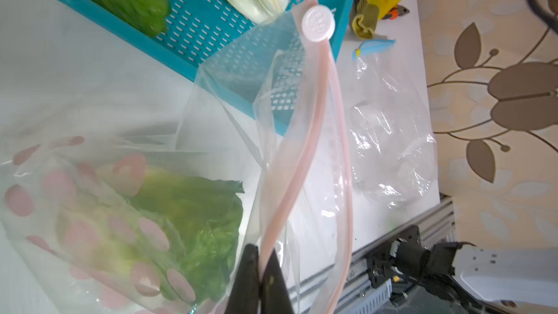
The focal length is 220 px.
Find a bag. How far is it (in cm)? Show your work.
Pixel: (388, 120)
Endpoints: (379, 39), (400, 204)
Apparent span = √((400 − 379)² + (204 − 39)²) = 166 px
Physical span ≈ 36.9 cm
Distance from the camera = focal length × physical span / apparent span = 220 × 36.9 / 166 = 48.9 cm
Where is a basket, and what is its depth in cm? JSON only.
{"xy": [205, 23], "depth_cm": 32.6}
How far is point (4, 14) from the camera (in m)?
0.225
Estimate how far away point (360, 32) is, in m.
0.472
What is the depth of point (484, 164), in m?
0.597
